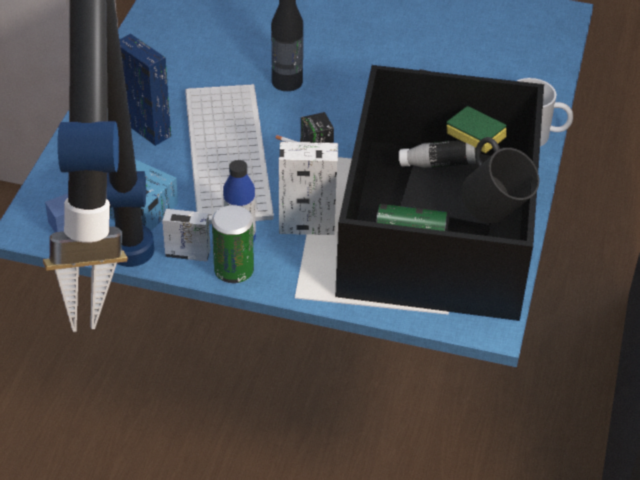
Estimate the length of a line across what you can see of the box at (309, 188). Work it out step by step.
Actual size ≈ 9.2 cm
Endpoints: (279, 188), (335, 188)
Size in pixels = 335 - 279 = 56 px
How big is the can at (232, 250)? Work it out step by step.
Actual size ≈ 13.2 cm
Endpoints: (231, 205), (234, 283)
Size in pixels = sqrt((234 - 231)^2 + (283 - 205)^2) = 78 px
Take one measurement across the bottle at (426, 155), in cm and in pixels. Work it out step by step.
Actual size ≈ 13.3 cm
Endpoints: (399, 158), (474, 151)
Size in pixels = sqrt((474 - 399)^2 + (158 - 151)^2) = 75 px
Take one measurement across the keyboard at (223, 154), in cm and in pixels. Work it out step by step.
Actual size ≈ 12.9 cm
Endpoints: (191, 157), (263, 151)
Size in pixels = sqrt((263 - 191)^2 + (157 - 151)^2) = 72 px
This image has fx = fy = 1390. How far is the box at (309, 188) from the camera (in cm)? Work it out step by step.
Depth = focal length * actual size / size in pixels = 1390 * 9.2 / 56 = 228.4 cm
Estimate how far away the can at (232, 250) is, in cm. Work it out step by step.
Depth = focal length * actual size / size in pixels = 1390 * 13.2 / 78 = 235.2 cm
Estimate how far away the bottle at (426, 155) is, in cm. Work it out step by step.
Depth = focal length * actual size / size in pixels = 1390 * 13.3 / 75 = 246.5 cm
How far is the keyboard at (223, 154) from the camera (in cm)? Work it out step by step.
Depth = focal length * actual size / size in pixels = 1390 * 12.9 / 72 = 249.0 cm
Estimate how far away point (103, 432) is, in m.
3.080
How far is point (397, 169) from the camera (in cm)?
248.0
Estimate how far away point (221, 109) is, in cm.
257.0
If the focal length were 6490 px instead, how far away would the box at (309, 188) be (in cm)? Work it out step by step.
Depth = focal length * actual size / size in pixels = 6490 * 9.2 / 56 = 1066.2 cm
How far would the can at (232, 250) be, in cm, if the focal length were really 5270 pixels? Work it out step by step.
Depth = focal length * actual size / size in pixels = 5270 * 13.2 / 78 = 891.8 cm
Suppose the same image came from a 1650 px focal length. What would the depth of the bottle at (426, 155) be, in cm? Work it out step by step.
Depth = focal length * actual size / size in pixels = 1650 * 13.3 / 75 = 292.6 cm
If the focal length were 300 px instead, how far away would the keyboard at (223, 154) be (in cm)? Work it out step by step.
Depth = focal length * actual size / size in pixels = 300 * 12.9 / 72 = 53.8 cm
